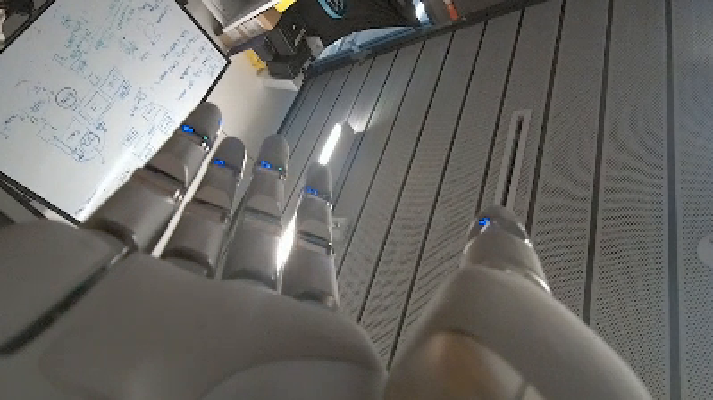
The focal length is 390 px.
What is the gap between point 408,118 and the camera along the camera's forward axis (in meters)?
1.827

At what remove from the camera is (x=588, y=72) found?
1.443m

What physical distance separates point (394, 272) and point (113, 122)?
1.260 metres

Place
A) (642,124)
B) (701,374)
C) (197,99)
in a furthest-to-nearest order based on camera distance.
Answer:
(197,99) > (642,124) > (701,374)

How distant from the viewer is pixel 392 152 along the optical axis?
1774mm

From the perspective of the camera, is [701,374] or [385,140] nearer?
[701,374]

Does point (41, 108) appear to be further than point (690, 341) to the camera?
Yes

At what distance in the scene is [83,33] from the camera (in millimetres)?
1459

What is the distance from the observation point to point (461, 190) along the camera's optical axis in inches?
58.64

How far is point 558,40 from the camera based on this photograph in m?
1.593

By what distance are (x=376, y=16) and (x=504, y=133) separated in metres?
0.852

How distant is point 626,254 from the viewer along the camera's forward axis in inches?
43.86

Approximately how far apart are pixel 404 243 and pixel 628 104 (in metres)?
0.831

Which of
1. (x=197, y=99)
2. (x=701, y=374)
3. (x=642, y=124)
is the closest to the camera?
(x=701, y=374)

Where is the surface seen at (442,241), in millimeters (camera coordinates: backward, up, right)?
(-1441, -136, 300)

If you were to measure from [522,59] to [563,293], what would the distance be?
2.992 ft

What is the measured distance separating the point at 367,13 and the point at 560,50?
86.5cm

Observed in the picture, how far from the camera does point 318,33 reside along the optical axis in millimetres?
2109

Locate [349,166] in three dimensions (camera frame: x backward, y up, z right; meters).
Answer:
(-1.895, 0.149, -0.040)

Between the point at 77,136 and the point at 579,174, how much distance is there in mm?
1793

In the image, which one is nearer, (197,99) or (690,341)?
(690,341)

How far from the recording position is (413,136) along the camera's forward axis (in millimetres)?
1752

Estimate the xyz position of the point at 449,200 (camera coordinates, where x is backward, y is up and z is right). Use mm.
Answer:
(-1502, 0, 340)
